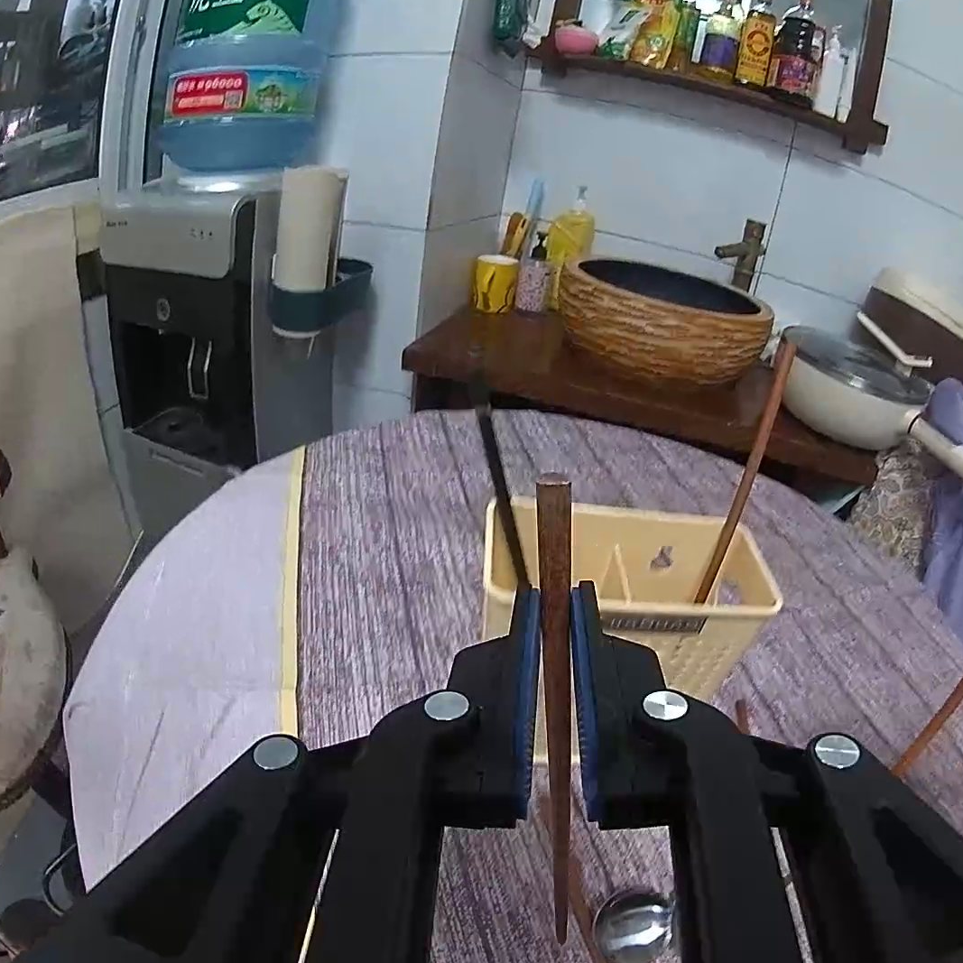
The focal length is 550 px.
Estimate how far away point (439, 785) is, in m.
0.063
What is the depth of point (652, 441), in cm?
70.8
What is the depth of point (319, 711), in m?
0.305
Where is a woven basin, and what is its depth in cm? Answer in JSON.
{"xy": [646, 319], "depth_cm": 78.9}
